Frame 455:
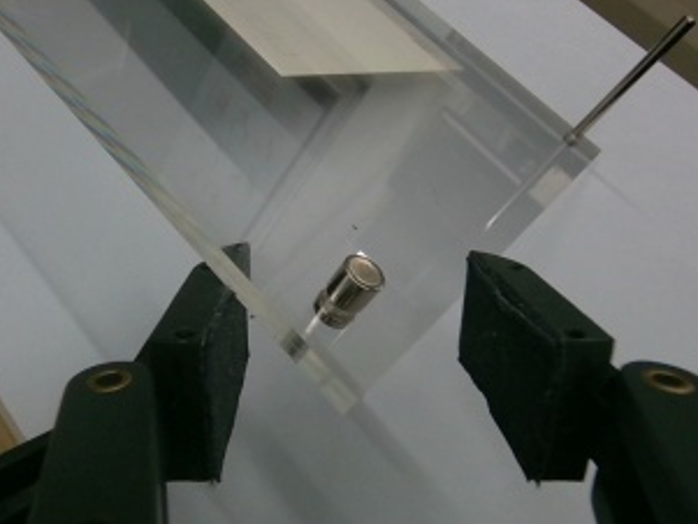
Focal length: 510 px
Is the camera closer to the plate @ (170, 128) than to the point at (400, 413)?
No
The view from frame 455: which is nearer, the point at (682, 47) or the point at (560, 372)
The point at (560, 372)
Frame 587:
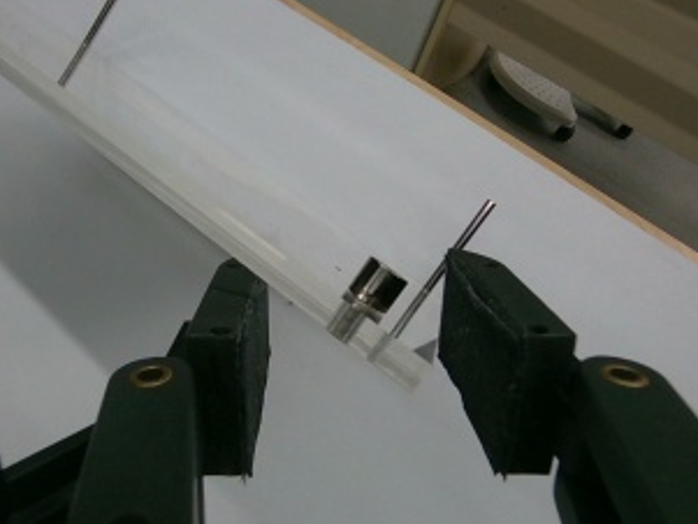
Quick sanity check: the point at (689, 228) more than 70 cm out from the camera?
Yes
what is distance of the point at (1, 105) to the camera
30.7 cm
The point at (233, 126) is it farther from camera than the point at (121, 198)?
Yes
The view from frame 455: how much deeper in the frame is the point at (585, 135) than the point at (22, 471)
22.1 cm
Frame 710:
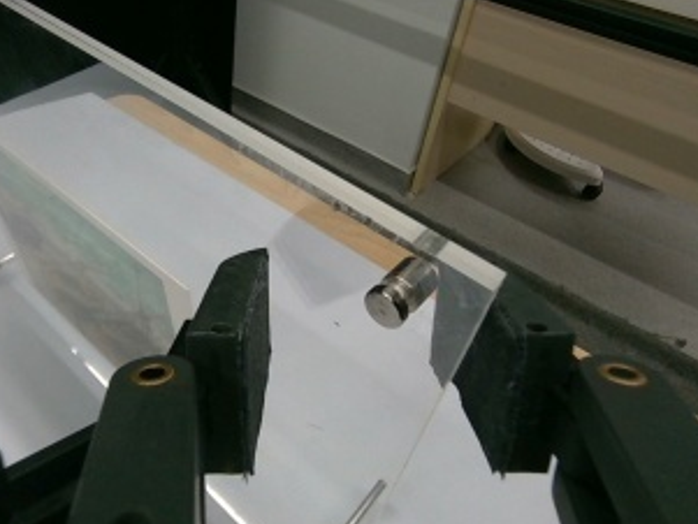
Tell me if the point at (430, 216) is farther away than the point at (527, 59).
Yes
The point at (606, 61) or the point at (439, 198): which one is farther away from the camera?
The point at (439, 198)
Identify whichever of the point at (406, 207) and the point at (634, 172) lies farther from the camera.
The point at (406, 207)
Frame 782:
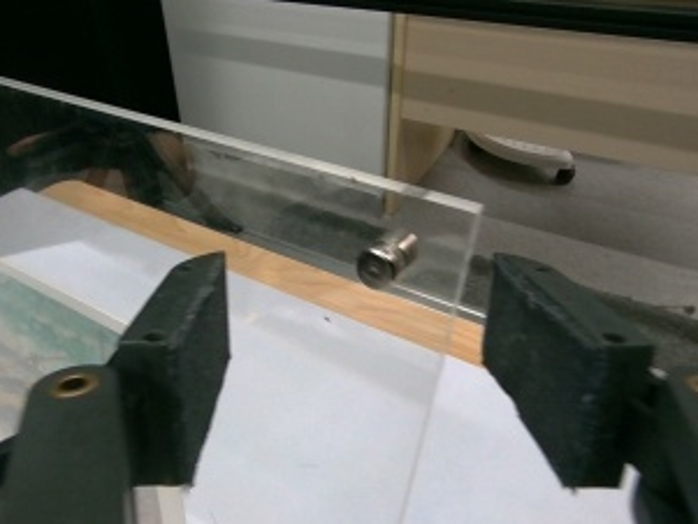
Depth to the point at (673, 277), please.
135.9 cm
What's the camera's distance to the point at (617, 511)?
28.1 cm
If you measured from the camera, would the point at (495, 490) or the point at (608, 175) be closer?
The point at (495, 490)
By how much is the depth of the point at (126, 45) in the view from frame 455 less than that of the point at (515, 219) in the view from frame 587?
21.7 cm
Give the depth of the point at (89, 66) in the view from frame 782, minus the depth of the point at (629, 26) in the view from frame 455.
-18.8 cm
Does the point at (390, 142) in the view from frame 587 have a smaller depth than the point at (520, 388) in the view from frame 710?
No
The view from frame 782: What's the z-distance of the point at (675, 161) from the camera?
114.0 cm
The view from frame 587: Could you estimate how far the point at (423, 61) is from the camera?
150.4 cm
